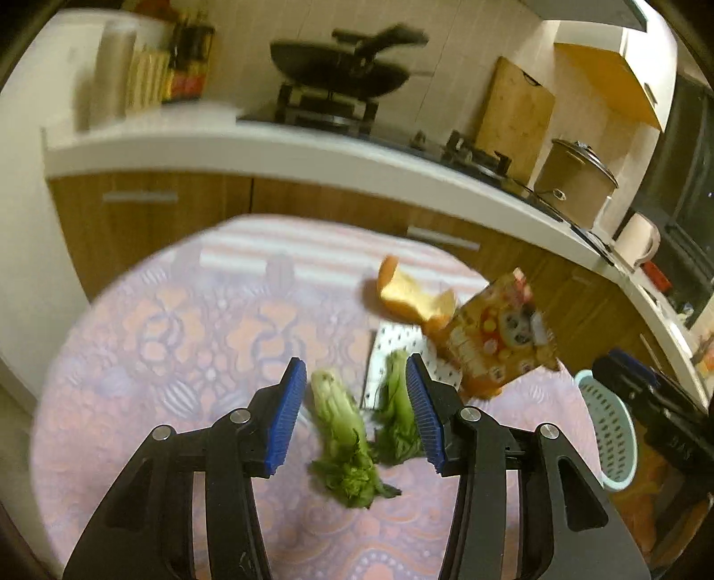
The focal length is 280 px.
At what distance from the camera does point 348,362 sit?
0.217 metres

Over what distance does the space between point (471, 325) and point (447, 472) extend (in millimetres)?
162

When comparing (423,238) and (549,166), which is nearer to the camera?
(423,238)

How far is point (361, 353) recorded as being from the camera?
227 mm

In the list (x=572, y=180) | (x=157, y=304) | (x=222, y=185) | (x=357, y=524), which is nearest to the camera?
(x=357, y=524)

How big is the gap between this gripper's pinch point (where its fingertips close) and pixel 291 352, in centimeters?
9.2

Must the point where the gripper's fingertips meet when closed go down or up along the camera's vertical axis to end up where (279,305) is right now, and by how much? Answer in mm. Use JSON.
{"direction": "up", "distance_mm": 26}

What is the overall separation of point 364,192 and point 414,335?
8.05 inches

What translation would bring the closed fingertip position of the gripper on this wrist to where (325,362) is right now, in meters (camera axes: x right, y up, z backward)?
(-0.025, -0.018, -0.079)

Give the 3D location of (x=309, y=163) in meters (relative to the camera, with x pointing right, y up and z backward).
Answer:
(-0.059, 0.162, -0.304)

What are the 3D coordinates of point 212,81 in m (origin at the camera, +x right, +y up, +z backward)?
(-0.447, 0.661, -0.561)

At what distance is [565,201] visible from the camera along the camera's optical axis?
1.997 ft

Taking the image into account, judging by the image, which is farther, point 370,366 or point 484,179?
point 484,179

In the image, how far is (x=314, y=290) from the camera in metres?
0.261

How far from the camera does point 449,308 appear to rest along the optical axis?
0.273 meters

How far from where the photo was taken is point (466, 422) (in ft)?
0.232

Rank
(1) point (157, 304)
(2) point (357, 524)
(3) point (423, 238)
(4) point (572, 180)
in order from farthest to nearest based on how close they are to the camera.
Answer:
1. (4) point (572, 180)
2. (3) point (423, 238)
3. (1) point (157, 304)
4. (2) point (357, 524)

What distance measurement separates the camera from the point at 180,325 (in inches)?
7.36

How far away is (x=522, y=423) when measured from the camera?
0.714ft

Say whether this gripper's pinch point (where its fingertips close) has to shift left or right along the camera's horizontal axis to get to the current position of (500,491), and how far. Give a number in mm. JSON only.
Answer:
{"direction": "right", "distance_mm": 34}

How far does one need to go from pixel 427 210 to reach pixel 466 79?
727 millimetres

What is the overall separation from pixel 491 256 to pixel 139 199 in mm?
597

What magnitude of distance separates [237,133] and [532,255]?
56.4 cm

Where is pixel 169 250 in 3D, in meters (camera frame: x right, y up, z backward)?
(-0.196, 0.047, -0.235)

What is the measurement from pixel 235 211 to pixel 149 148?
15.9 centimetres

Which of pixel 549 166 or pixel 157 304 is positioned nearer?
pixel 157 304

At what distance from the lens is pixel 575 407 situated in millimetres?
244
